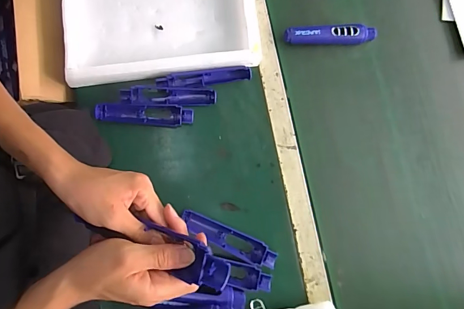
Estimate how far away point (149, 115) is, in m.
0.644
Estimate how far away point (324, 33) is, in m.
0.663
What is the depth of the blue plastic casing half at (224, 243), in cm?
60.9
